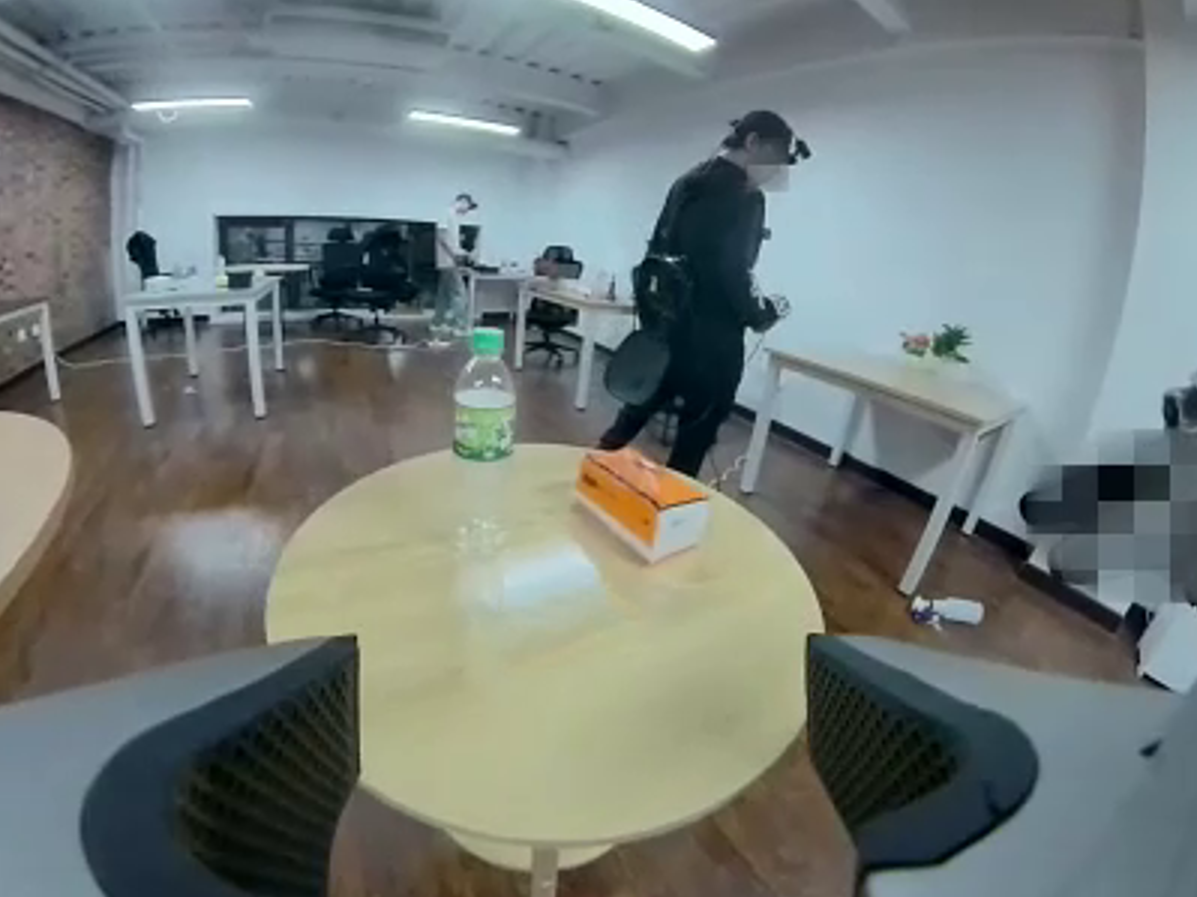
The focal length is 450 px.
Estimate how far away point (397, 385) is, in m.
3.291
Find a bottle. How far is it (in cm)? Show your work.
Location: (487, 397)
Opposite edges: (484, 328), (484, 460)
Size in the image = 460 − 328 = 132 px
Physical size ≈ 12.6 cm
Distance = focal length × physical size / size in the image = 450 × 12.6 / 132 = 43.0 cm
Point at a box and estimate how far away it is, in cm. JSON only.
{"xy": [640, 505], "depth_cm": 49.4}
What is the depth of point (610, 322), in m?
5.036
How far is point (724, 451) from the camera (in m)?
2.812
